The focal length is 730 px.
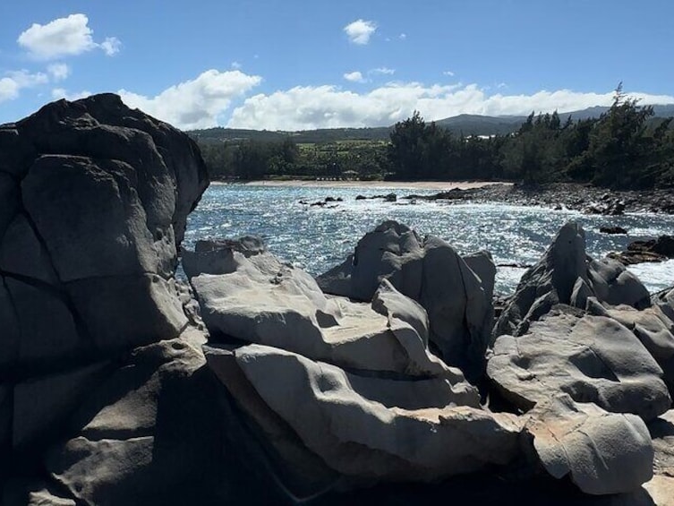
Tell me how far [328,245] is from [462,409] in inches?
1129

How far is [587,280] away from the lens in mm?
12544

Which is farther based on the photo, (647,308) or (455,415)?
(647,308)

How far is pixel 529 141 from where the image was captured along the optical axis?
7951 centimetres

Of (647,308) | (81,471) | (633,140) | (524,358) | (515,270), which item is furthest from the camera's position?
(633,140)

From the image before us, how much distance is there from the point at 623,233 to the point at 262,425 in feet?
121

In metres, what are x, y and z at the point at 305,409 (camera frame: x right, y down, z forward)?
(-0.26, 1.30, 6.08)

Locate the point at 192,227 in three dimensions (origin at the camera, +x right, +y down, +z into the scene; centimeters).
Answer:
(-889, -160, 4526)

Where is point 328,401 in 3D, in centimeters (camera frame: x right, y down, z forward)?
(-7, 123, 608)

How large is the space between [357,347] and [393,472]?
46.6 inches

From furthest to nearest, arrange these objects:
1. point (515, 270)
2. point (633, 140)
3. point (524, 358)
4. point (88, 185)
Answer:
point (633, 140) → point (515, 270) → point (524, 358) → point (88, 185)

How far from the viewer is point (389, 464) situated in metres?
6.37

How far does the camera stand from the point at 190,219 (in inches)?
1973

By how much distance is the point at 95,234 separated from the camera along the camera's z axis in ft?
22.7

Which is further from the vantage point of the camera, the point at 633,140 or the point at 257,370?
the point at 633,140

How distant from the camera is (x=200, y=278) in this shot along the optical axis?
744 cm

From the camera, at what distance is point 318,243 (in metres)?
36.6

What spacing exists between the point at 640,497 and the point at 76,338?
17.7ft

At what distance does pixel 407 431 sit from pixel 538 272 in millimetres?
7918

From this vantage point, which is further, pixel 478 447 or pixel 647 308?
pixel 647 308

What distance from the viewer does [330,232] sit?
41.8 m

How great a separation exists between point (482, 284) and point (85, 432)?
22.7 feet

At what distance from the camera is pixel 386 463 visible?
250 inches
